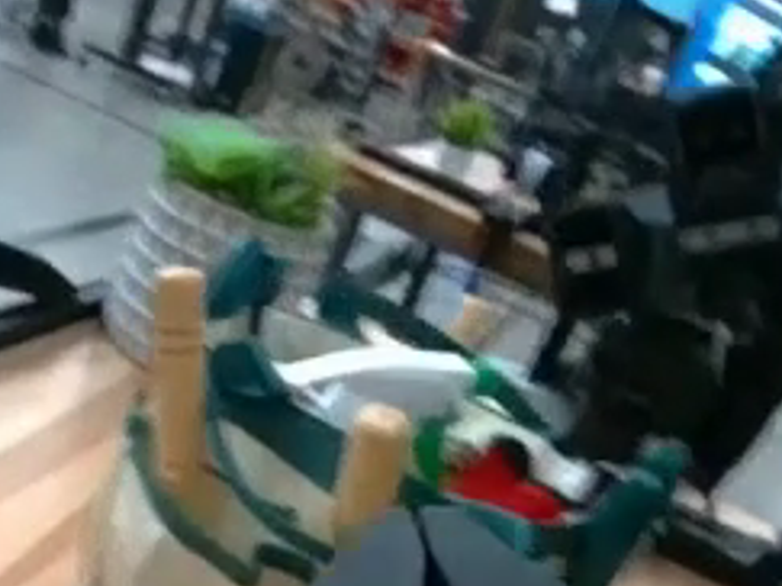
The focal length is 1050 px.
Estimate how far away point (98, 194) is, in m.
4.11
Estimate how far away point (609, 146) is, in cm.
186.1
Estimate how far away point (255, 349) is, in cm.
39.0
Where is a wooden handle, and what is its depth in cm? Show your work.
Position in the image: (175, 301)
Edges: (178, 268), (178, 494)
Span in pixels = 494 - 268 = 226 px
True span: about 8.1 cm
Distance from the camera = focal length * true span / span in pixels = 1050 * 8.1 / 226 = 37.6 cm
